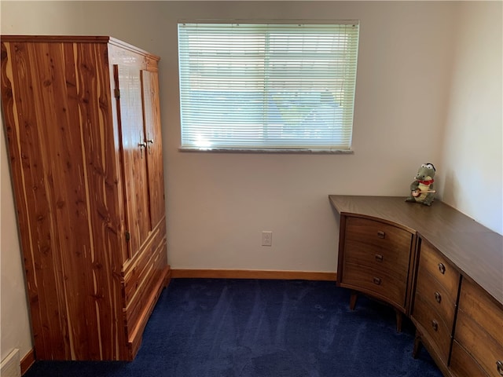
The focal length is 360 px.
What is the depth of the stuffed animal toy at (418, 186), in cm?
256.1
